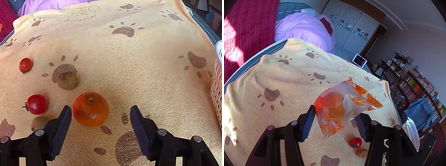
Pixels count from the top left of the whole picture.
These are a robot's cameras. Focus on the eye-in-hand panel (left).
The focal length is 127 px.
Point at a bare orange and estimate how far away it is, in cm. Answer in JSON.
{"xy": [91, 109], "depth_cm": 12.4}
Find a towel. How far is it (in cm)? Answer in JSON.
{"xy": [142, 55], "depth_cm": 19.9}
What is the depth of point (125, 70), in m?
0.187
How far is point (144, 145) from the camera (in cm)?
7.3
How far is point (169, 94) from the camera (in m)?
0.148
